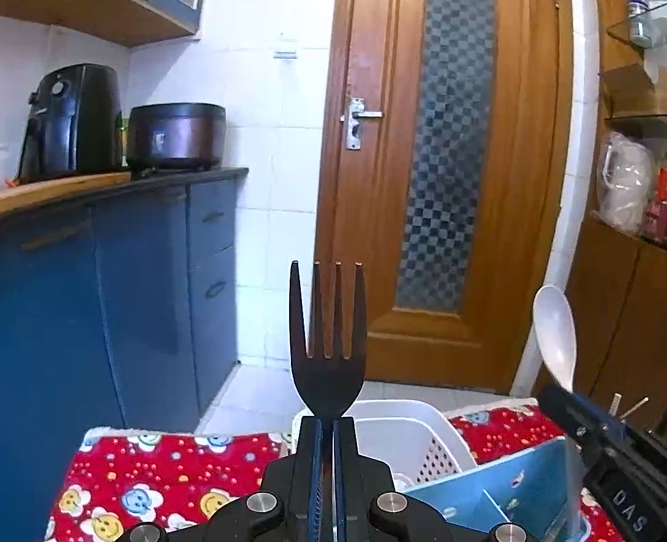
Prompt: Work out how far the spot at (172,109) is from the camera's viewpoint.
Response: The spot at (172,109) appears at a camera distance of 95.4 centimeters.

Prompt: What's the camera's distance to the spot at (248,159)?
Response: The z-distance from the camera to the spot at (248,159) is 129.3 centimeters.

Prompt: I'd like to know how much farther the spot at (464,365) is than the spot at (474,148) from where the camera is.
Response: The spot at (464,365) sits deeper in the scene than the spot at (474,148), by 20.9 centimeters.

Prompt: Less than 50 centimeters between the lens and the spot at (195,272)?
Response: No.

Prompt: Identify whichever of the spot at (174,277) and the spot at (574,436) lies farther from the camera.
Response: In this photo, of the spot at (174,277) and the spot at (574,436), the more distant one is the spot at (174,277).

Prompt: Can you estimate how far the spot at (474,148) is from the spot at (195,272)?
Response: A string stretched from the spot at (195,272) to the spot at (474,148) would measure 99.4 centimeters.

